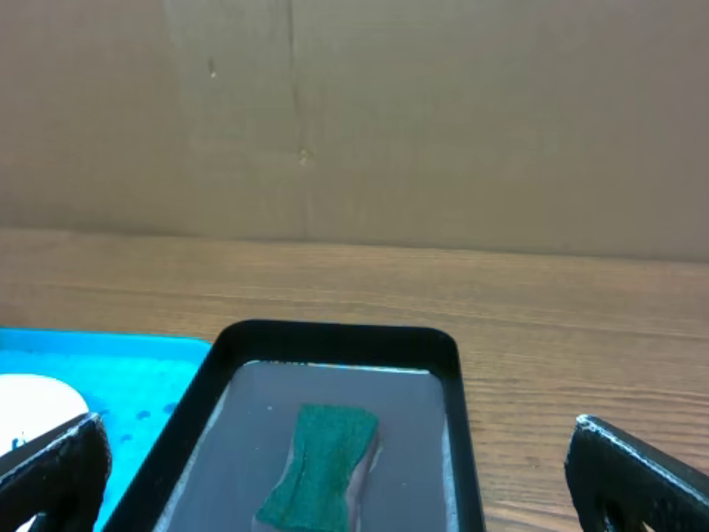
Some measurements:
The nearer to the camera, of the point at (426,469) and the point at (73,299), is the point at (426,469).
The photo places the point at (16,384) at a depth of 356 mm.
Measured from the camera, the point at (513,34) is 499 mm away.
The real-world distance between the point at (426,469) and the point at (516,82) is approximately 411 mm.
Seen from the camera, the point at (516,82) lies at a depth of 520 mm.
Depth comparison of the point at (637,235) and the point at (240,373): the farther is the point at (637,235).
